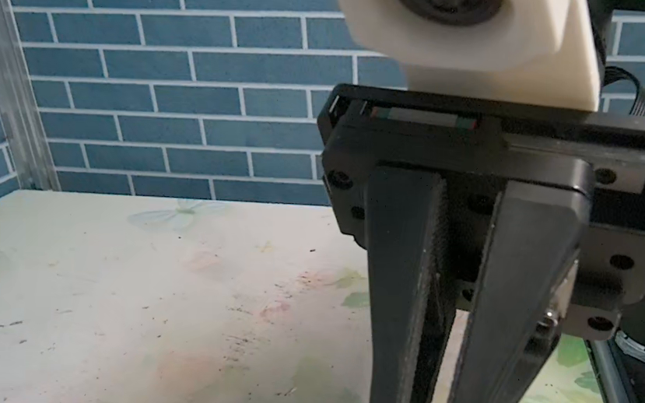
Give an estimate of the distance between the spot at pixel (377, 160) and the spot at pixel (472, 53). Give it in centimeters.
Straight line: 5.4 cm.
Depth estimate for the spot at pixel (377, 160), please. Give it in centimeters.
The camera is 12.9 cm from the spot at pixel (377, 160).
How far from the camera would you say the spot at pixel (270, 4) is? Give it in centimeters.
Looks like 67.1 cm.
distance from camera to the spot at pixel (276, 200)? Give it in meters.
I'd say 0.761 m.
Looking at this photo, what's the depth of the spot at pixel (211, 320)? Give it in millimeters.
Around 465 mm.
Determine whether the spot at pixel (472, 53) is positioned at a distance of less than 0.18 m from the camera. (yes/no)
yes
